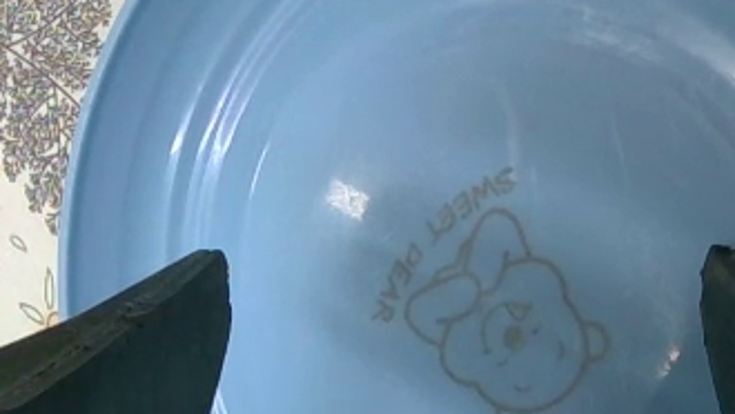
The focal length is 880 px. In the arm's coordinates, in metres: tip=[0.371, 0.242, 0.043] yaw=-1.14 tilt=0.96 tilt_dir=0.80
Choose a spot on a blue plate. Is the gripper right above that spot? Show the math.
Blue plate: at (528, 27)
Where the gripper would land: (521, 257)
Gap right in the image ≈ 0.001 m
Gap up in the image ≈ 0.045 m
Image right, in the arm's axes = (cos(yaw), sin(yaw)) = (cos(-1.14), sin(-1.14)) = (0.418, -0.909)
Image up, in the arm's axes = (-sin(yaw), cos(yaw)) = (0.909, 0.418)
Move = gap right * image right + gap up * image up = 0.001 * (0.418, -0.909) + 0.045 * (0.909, 0.418) = (0.041, 0.018) m
New position = tip + move = (0.371, 0.242) + (0.041, 0.018) = (0.412, 0.260) m
Length of the move = sqrt(0.041^2 + 0.018^2) = 0.045 m
Lined up (within 0.02 m)? 0.045 >= 0.02, so no
